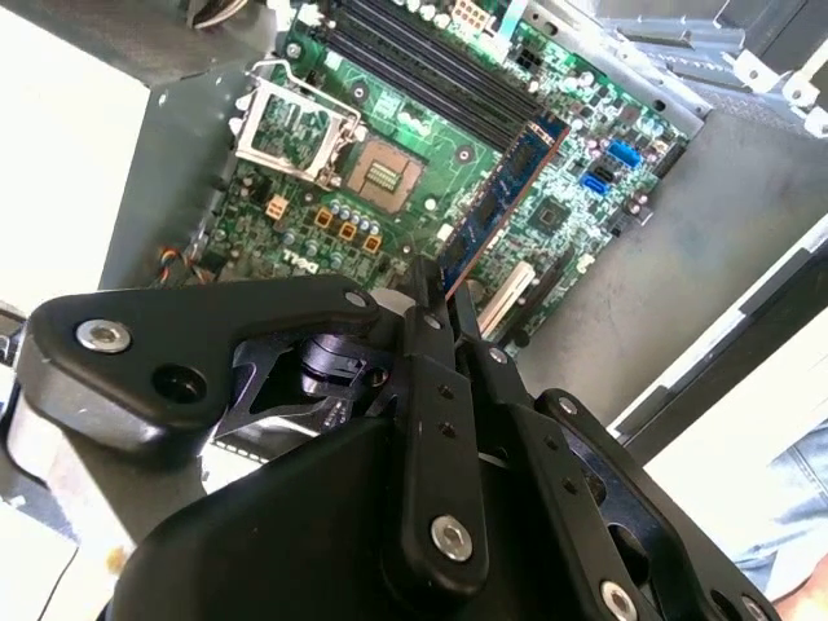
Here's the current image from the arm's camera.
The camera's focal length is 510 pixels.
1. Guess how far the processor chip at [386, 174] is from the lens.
0.333 meters
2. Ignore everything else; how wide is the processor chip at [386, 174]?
0.039 meters
